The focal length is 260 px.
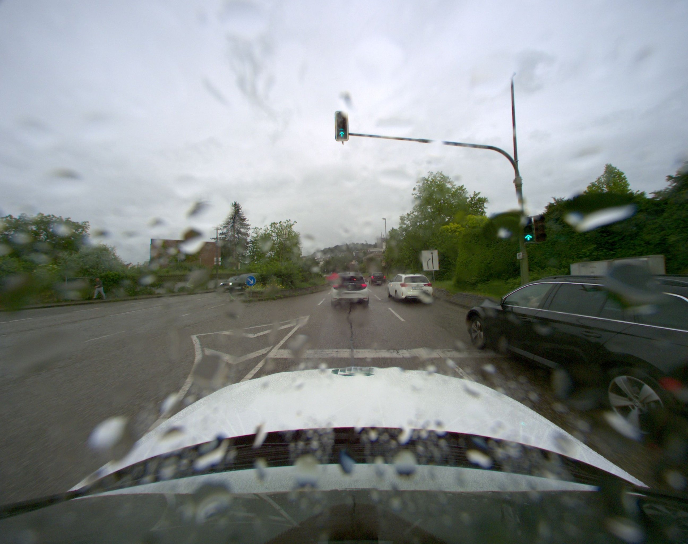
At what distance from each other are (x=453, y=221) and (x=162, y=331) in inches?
1289

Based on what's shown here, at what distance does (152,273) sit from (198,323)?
2152cm

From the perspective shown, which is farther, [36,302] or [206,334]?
[36,302]

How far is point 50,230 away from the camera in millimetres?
46117

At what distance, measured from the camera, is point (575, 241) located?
341 inches

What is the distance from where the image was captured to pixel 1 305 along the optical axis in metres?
16.9

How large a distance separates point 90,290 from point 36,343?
743 inches

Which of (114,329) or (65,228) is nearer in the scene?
(114,329)

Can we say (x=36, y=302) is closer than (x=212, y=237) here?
Yes

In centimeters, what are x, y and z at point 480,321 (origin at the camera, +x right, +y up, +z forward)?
(262, -99, 514)

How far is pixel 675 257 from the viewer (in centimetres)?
631

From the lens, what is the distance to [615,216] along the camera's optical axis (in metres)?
7.68

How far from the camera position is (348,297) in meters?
11.3

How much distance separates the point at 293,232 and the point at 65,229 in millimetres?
44534

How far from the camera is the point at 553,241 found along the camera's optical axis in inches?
374

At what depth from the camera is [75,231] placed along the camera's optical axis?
47799 millimetres

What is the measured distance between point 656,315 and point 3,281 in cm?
2996

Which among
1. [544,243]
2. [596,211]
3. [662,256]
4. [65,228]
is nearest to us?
[662,256]

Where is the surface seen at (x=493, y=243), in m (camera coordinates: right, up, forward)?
(7.19, 1.31, 12.76)

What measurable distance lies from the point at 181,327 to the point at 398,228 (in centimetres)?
3187

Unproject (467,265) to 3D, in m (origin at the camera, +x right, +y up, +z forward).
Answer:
(6.63, 0.29, 14.37)

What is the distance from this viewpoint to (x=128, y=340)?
6.06m

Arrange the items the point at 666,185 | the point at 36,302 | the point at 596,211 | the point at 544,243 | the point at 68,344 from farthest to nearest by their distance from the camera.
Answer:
the point at 36,302, the point at 544,243, the point at 596,211, the point at 666,185, the point at 68,344
